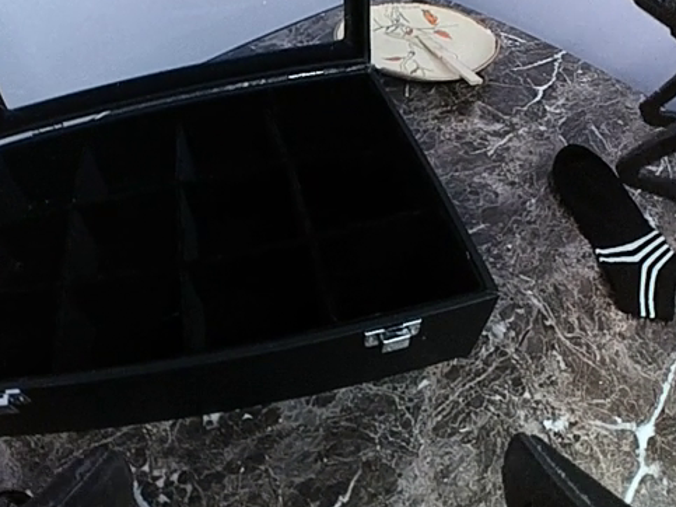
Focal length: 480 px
Question: Is nudging the black fabric sock at pixel (641, 266) to the left in the camera frame the way to close the gap between it and the gripper?
Answer: yes

Question: Ignoring the half of the frame that the black fabric sock at pixel (641, 266) is in, which half remains to look at, left or right?
Answer: left

